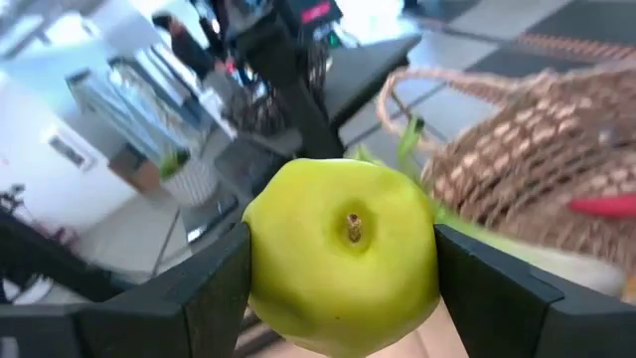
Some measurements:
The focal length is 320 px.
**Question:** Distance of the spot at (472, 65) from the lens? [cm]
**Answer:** 240.2cm.

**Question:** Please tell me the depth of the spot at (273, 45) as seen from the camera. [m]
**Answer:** 0.398m.

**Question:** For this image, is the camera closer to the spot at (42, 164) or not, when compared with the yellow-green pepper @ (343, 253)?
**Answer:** No.

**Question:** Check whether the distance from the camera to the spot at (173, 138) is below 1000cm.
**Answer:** Yes.

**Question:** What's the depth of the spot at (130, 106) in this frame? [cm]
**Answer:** 438.6cm.

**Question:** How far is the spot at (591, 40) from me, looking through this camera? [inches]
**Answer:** 73.3in.

